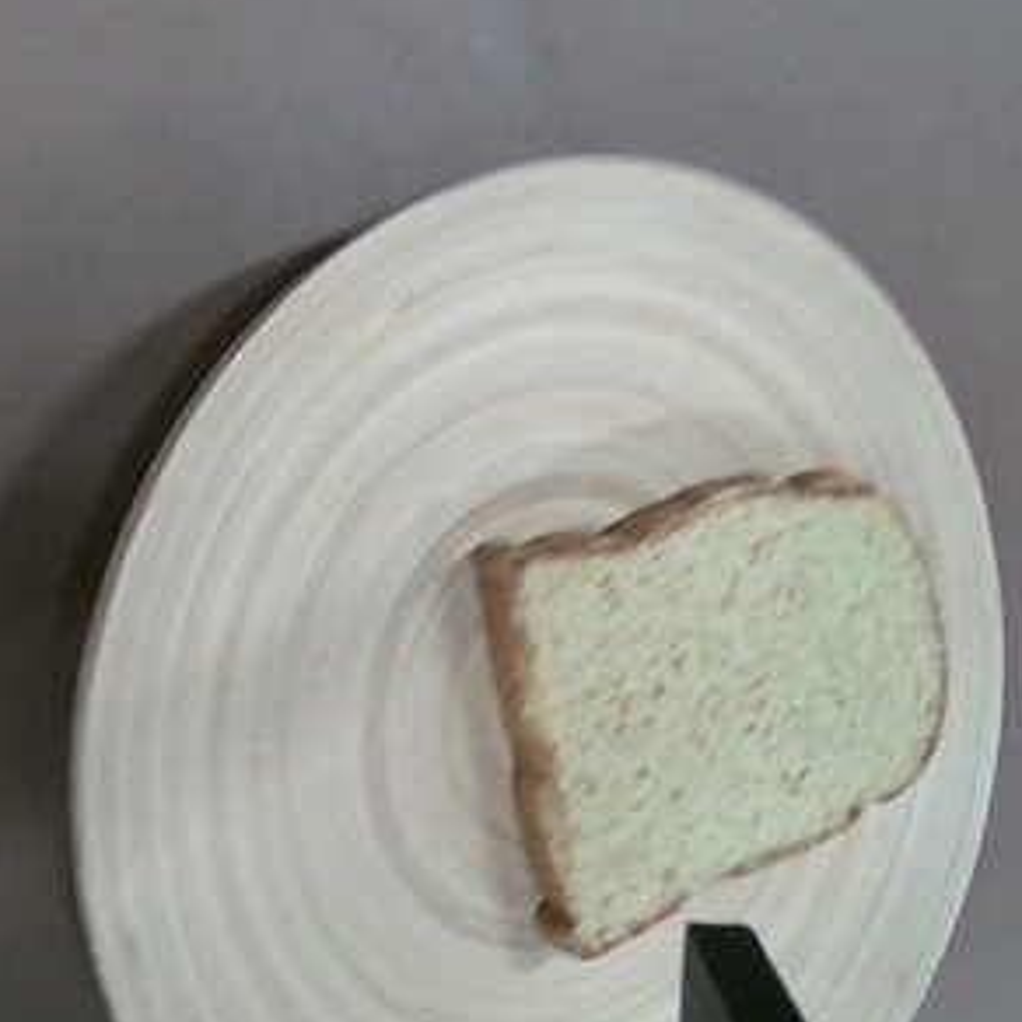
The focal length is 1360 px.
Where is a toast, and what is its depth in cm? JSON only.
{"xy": [722, 698], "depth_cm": 38.1}
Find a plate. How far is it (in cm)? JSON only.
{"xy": [323, 792], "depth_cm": 33.9}
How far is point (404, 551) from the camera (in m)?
0.35
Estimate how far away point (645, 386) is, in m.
0.38
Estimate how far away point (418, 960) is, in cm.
35.6
